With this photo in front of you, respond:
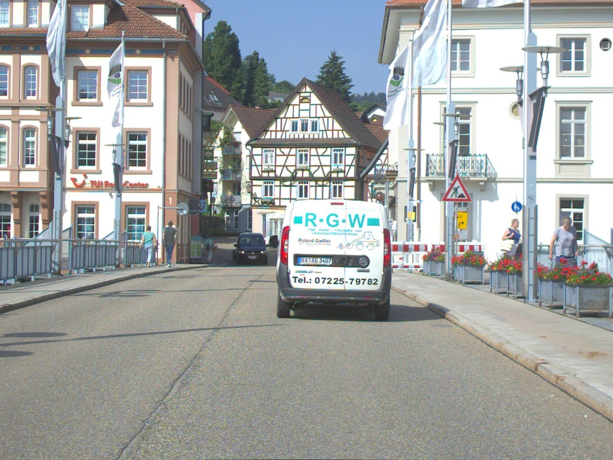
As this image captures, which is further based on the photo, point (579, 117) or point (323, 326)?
point (579, 117)

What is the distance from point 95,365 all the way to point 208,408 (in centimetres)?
297

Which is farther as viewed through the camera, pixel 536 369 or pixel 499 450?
pixel 536 369

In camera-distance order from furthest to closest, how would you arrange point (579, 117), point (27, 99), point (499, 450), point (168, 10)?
point (168, 10)
point (27, 99)
point (579, 117)
point (499, 450)

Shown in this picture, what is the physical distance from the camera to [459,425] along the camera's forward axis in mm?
9527

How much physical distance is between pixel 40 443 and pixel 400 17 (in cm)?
4817

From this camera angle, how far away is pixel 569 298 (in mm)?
21862

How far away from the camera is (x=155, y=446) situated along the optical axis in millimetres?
8249

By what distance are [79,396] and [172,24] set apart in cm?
5391

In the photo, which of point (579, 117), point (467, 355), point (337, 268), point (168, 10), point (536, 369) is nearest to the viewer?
point (536, 369)

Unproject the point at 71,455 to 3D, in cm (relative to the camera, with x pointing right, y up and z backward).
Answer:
(-142, -135, -792)

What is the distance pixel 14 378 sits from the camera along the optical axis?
1148 cm

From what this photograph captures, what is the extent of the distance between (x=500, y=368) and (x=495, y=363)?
1.64 feet

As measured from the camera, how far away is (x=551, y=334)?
16481 millimetres

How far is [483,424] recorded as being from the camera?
965 centimetres

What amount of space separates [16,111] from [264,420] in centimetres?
5465

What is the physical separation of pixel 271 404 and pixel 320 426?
1.06 m

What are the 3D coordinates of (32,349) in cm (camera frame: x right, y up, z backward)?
(-293, -127, -1400)

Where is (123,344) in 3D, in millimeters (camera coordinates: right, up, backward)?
(-2064, -1284, -14782)

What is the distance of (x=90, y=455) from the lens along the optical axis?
797 cm

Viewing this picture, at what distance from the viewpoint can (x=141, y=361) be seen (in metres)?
13.0

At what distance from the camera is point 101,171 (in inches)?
2472

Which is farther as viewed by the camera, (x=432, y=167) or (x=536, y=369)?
(x=432, y=167)
